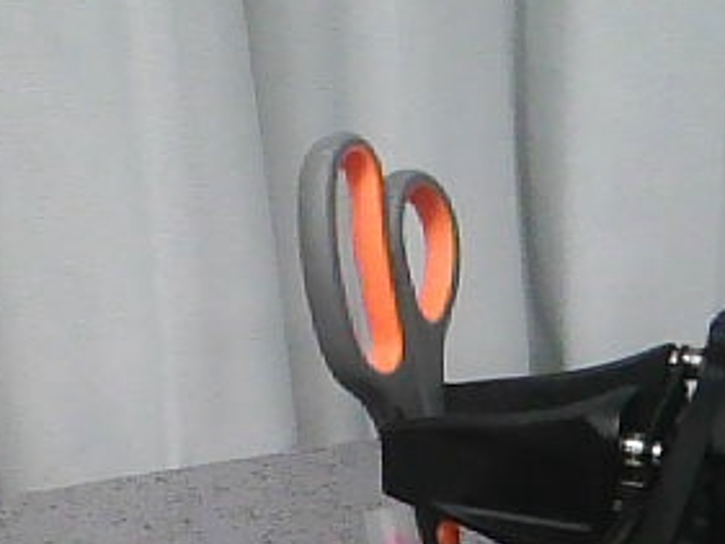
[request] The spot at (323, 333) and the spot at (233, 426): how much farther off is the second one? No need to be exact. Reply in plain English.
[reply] The additional distance from the camera to the spot at (233, 426), beyond the spot at (323, 333), is 32 cm.
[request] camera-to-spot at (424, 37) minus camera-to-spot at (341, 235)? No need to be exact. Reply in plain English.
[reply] Along the depth axis, the spot at (424, 37) lies beyond the spot at (341, 235) by 27 cm.
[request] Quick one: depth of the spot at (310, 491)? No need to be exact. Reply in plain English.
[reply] Measured from the camera, the spot at (310, 491) is 62 cm away.
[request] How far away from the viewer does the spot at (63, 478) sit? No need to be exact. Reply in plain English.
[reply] The z-distance from the camera to the spot at (63, 478) is 65 cm.
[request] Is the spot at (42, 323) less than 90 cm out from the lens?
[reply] Yes.
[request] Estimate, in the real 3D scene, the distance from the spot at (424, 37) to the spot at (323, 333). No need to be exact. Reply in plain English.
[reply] Measured in 3D, the distance from the spot at (424, 37) to the spot at (323, 333) is 31 cm.
